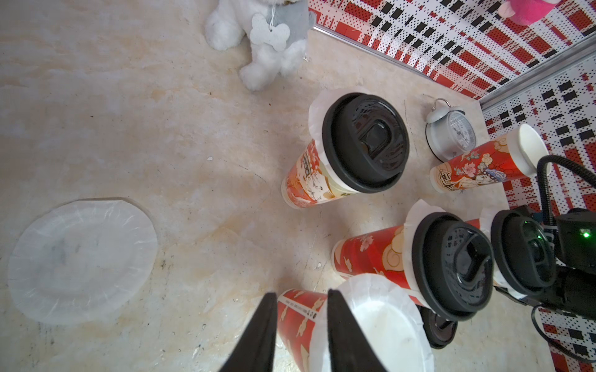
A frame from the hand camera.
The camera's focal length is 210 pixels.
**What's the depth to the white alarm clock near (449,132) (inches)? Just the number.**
19.1

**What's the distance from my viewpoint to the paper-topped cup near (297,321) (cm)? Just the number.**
19.6

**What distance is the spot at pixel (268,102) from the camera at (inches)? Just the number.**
14.5

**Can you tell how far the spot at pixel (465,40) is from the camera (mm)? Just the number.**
554

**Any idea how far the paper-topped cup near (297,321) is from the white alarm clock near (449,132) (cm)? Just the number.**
50.7

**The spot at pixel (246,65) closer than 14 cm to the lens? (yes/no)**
no

